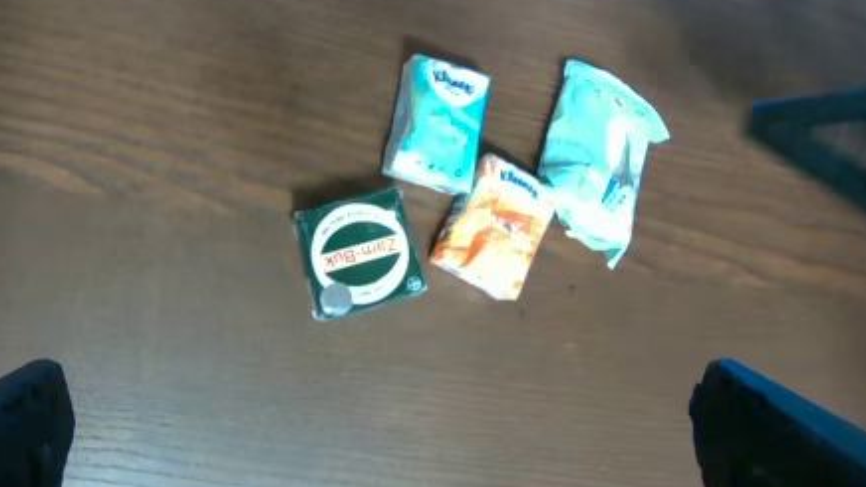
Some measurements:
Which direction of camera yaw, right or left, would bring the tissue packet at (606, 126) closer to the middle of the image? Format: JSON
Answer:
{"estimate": "right"}
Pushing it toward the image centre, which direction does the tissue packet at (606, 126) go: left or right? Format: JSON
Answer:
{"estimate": "left"}
